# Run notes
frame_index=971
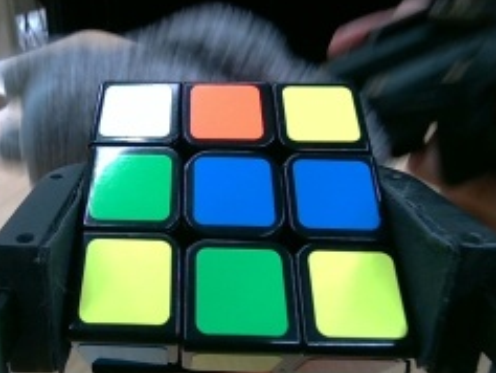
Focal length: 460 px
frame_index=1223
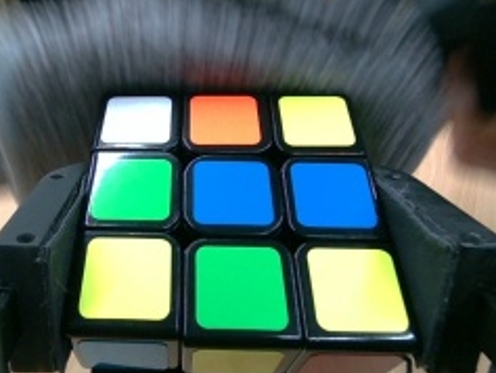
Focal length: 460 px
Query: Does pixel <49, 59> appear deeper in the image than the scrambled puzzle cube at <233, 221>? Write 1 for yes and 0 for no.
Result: 1
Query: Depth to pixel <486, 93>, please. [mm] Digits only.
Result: 165
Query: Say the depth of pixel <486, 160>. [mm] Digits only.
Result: 194
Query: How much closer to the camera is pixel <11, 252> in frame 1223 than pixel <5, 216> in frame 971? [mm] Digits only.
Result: 228
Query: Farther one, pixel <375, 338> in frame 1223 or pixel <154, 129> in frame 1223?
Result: pixel <154, 129> in frame 1223
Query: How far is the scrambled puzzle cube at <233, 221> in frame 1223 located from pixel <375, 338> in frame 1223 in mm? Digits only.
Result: 30
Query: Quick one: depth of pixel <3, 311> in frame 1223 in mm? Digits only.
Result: 62
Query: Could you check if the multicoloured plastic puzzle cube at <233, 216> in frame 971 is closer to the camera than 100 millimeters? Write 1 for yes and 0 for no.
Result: 1
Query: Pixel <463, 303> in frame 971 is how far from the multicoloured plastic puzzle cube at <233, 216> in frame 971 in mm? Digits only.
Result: 38
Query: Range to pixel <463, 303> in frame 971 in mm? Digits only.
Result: 69
